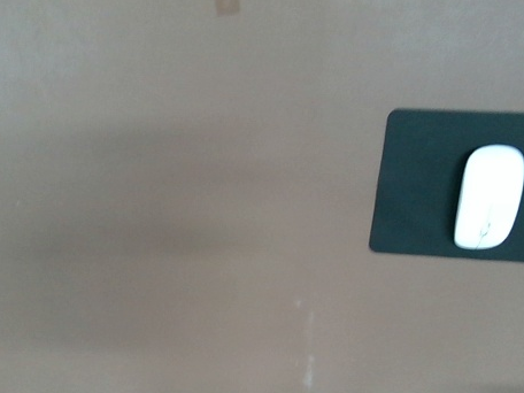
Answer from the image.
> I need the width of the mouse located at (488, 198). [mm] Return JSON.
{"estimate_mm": 63}
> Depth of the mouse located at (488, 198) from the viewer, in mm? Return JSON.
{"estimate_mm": 471}
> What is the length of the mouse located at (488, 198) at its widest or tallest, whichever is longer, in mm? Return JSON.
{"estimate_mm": 113}
